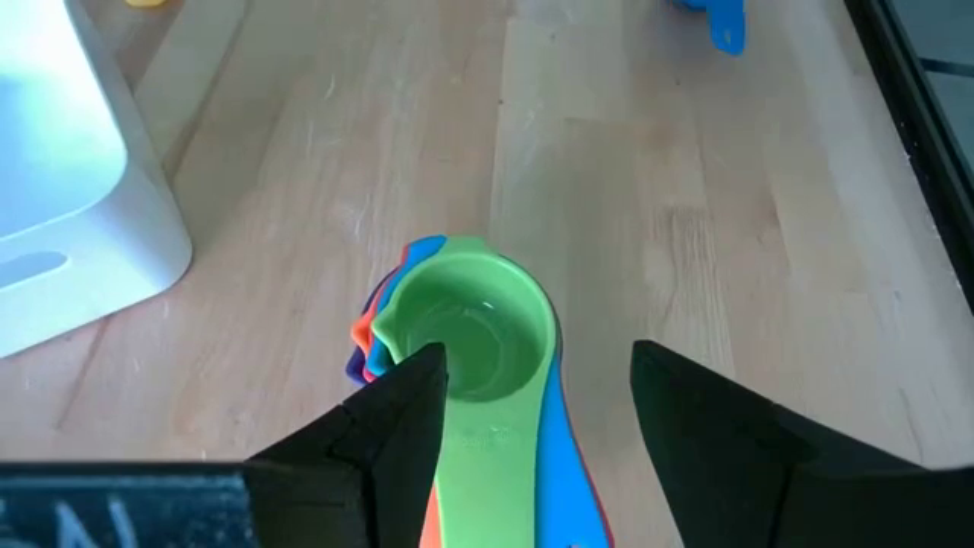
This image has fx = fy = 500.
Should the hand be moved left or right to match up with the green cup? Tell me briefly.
Easy: left.
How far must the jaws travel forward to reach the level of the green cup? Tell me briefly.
Around 99 millimetres to go.
